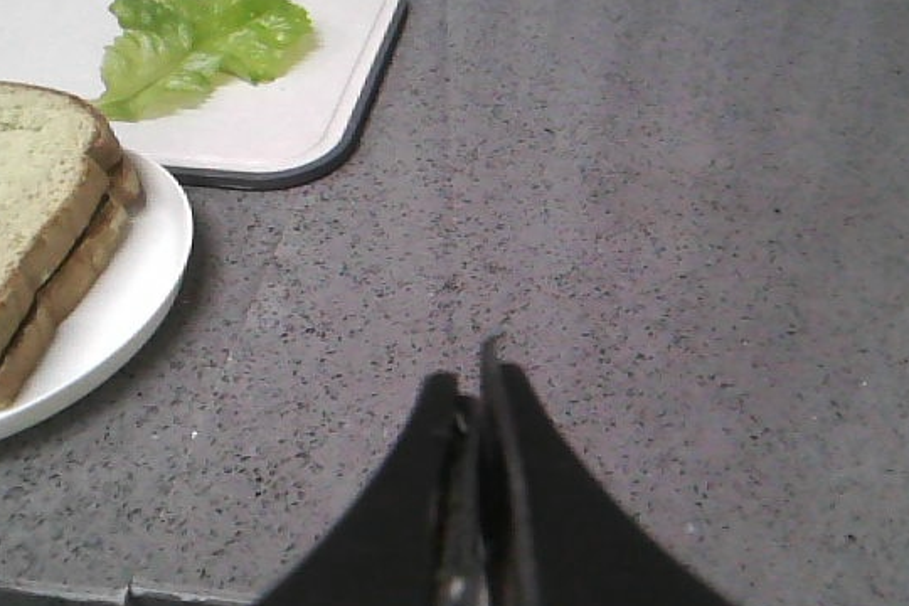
How far am I from the bread at pixel (x=26, y=162), measured at the fingertips? Answer in a sentence.
The gap between the jaw tips and the bread at pixel (x=26, y=162) is about 0.292 metres.
Should you shift left or right to be lined up with the plate at pixel (x=127, y=302)? Answer in a sentence.
Relative to my fingers, the plate at pixel (x=127, y=302) is on my left.
Quick check: fingertips to the lettuce, along the approach axis, how far? Answer in a sentence.
Projected onto the approach axis, the distance from the fingertips to the lettuce comes to 0.396 metres.
From the wrist camera, does the lettuce show up left or right of the gripper? Answer in a sentence.
In the photo, the lettuce is found to the left of the gripper.
